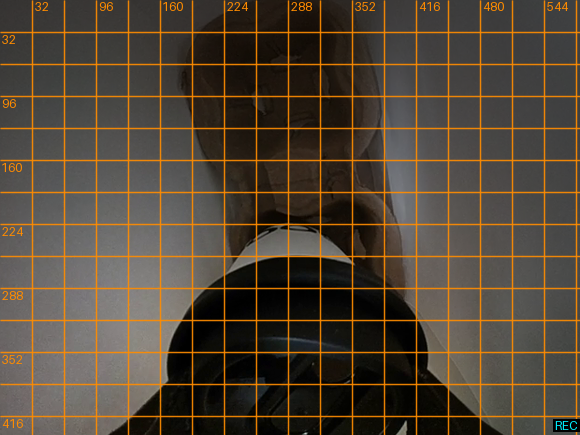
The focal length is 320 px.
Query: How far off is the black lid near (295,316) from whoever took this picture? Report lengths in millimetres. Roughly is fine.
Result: Estimated at 76 mm.
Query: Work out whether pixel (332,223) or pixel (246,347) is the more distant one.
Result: It's pixel (332,223).
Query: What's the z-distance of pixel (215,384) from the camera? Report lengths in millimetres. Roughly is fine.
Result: The camera is 75 mm from pixel (215,384).
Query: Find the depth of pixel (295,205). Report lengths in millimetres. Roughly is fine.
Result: The depth is 220 mm.
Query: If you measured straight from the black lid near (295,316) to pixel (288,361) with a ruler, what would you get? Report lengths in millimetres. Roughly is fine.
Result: Approximately 13 mm.
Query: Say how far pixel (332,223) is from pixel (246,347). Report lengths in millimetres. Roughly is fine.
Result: Close to 166 mm.
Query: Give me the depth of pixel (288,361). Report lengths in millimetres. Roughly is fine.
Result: It's 76 mm away.
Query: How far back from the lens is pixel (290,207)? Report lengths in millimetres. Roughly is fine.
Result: That's 220 mm.
